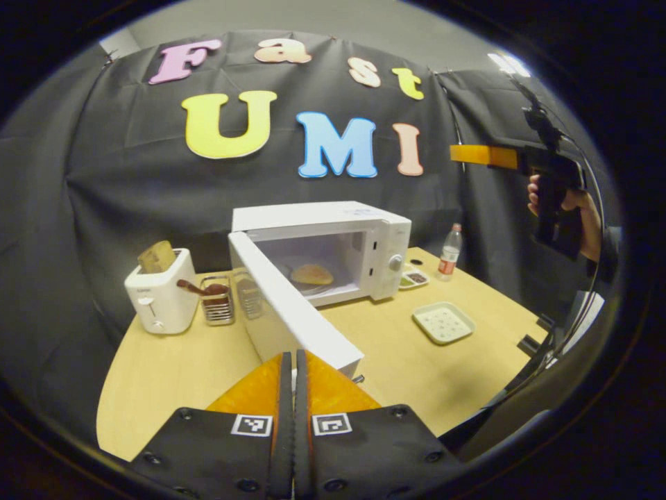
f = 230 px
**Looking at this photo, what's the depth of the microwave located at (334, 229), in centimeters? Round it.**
~51 cm

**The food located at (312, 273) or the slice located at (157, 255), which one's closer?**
The slice

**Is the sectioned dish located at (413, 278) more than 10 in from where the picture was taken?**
Yes

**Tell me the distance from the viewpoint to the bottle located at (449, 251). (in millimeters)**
~728 mm

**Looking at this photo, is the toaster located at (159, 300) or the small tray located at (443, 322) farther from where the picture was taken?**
The small tray

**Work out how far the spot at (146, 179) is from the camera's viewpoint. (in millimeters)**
~511 mm

